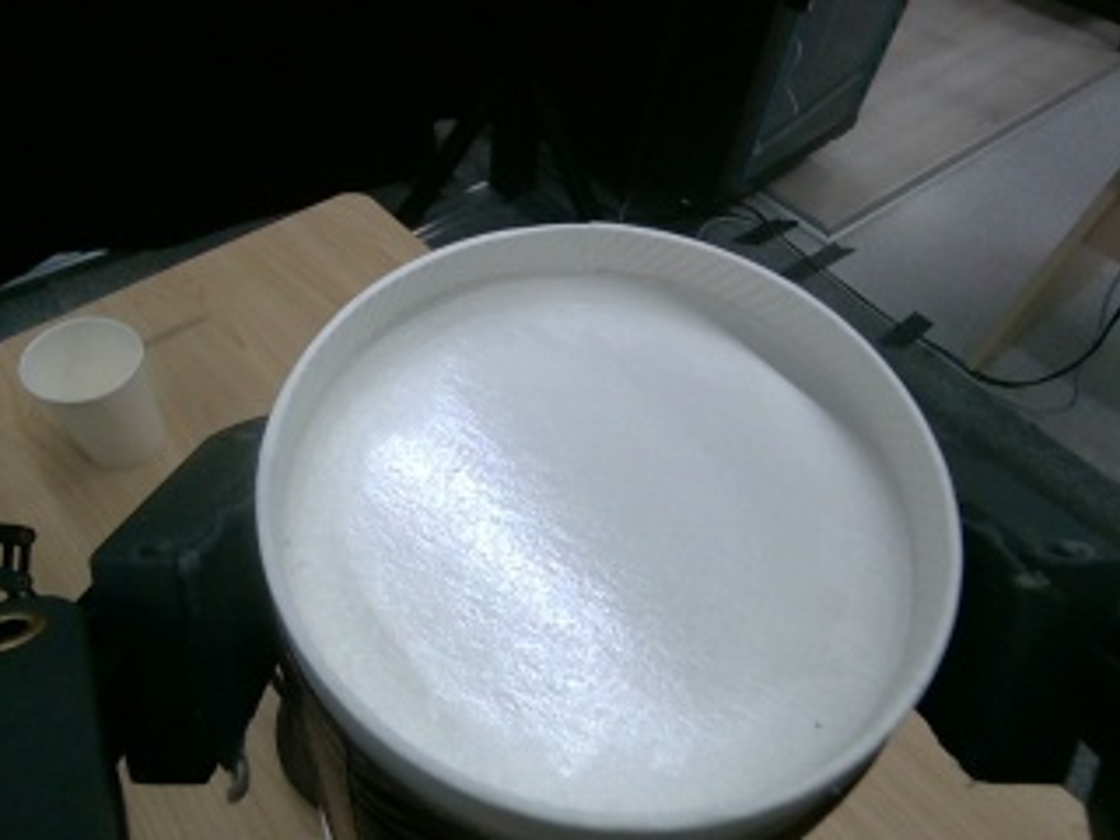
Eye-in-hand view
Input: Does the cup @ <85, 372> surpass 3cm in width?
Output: yes
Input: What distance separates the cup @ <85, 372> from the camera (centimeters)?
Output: 51.3cm
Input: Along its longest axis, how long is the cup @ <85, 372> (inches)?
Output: 4.2in
